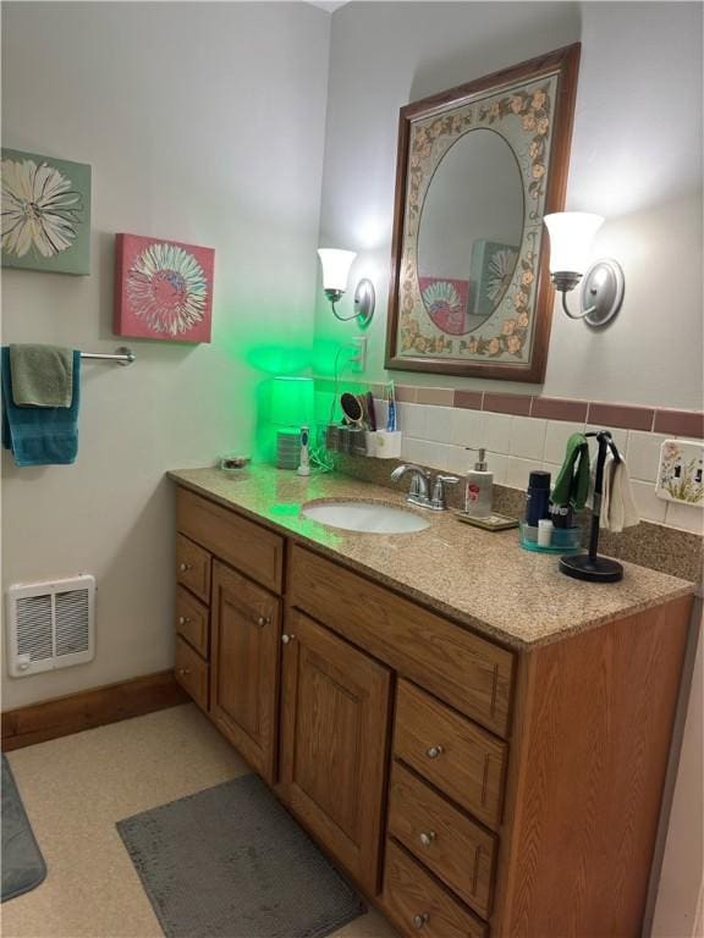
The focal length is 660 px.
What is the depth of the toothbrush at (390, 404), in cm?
212.3
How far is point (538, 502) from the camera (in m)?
1.556
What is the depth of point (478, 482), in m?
1.770
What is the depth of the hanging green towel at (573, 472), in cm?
141.2
